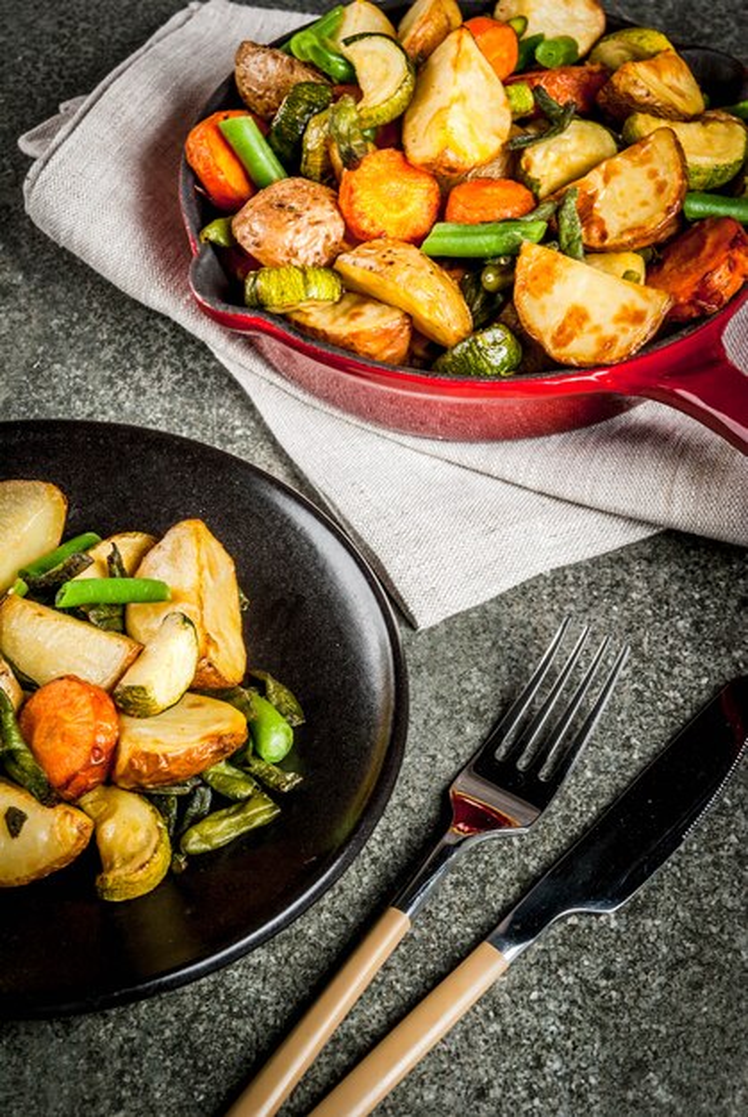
Can you tell how far the orange carrot piece seen at [72, 734] is from the camera?
Answer:
Roughly 568 mm.
Estimate how far from the lens the fork tine seen at [586, 723] is.
Answer:
Looks like 649 mm.
How far is the potato wedge seen at [197, 600] from me, looking through this camera?
Answer:
Close to 606 mm.
Depth estimate for point [638, 839], please.
Answer:
Around 625 mm.
